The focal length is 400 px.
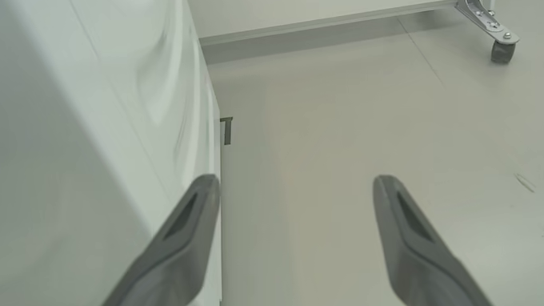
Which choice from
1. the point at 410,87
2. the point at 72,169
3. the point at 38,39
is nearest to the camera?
the point at 38,39

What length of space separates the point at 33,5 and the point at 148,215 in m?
0.15

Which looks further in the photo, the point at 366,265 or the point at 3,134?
the point at 366,265

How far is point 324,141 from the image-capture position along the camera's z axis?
0.70 meters

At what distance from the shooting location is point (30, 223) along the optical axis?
260mm

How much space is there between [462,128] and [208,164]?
1.403ft

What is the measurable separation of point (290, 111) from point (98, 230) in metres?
0.55

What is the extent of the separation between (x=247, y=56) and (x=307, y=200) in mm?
521

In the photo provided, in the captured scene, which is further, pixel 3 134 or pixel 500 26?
pixel 500 26

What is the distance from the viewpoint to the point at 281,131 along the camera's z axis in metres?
0.74

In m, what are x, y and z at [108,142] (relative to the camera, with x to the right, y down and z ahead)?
(-0.097, -0.006, 0.237)

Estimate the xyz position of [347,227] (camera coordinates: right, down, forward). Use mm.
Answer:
(105, 103, 539)

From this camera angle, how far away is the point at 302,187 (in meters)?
0.61

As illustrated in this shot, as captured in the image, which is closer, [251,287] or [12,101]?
[12,101]

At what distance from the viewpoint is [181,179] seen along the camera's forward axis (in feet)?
1.29

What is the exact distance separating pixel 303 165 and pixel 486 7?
581 millimetres

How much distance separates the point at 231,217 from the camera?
590 mm

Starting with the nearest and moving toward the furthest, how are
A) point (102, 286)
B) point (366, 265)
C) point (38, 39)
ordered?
point (38, 39) → point (102, 286) → point (366, 265)

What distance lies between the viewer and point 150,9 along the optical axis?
15.72 inches

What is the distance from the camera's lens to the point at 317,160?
658mm

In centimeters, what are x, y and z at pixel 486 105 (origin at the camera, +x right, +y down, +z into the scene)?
(38.4, -8.5, 70.2)

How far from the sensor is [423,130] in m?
0.68

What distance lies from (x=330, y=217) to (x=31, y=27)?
0.45m
